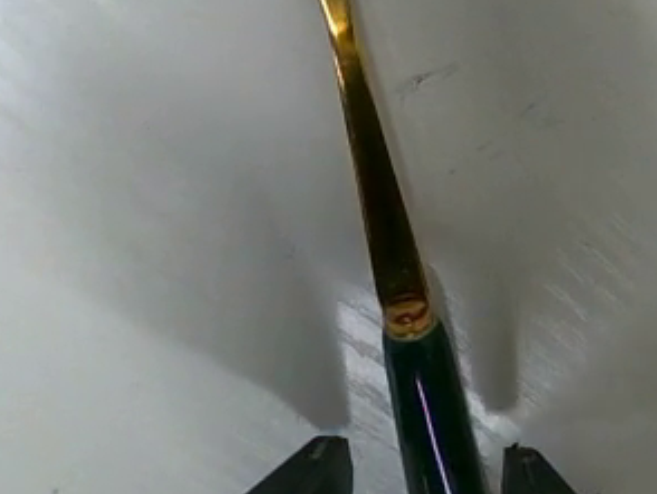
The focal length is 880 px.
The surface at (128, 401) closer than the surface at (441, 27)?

no

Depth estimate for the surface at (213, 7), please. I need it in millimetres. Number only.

121

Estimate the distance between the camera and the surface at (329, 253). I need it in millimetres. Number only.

137

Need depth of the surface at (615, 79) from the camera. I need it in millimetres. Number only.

123

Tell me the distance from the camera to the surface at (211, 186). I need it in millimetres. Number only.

132

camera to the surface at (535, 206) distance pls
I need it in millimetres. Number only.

132

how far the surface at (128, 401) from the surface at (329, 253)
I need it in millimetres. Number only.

44

